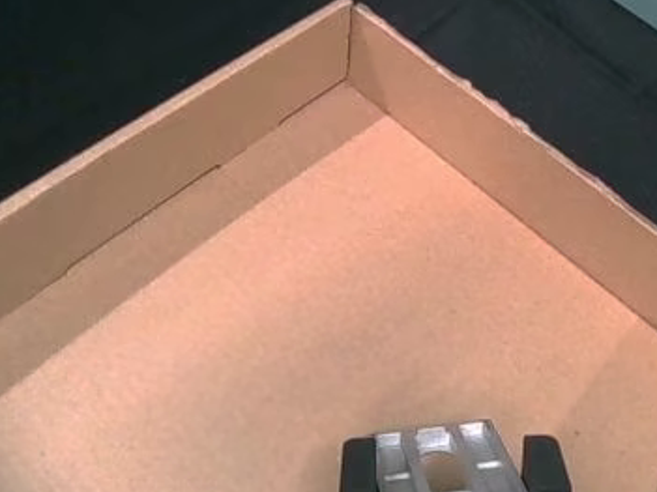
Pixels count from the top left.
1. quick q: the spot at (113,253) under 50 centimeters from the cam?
Yes
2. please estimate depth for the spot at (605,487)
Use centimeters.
~22.1 centimeters
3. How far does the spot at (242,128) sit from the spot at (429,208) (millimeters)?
~74 millimeters
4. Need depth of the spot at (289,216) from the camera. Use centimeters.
~26.4 centimeters
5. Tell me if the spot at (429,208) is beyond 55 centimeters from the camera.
No
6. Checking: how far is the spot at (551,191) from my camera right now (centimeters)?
~24.8 centimeters
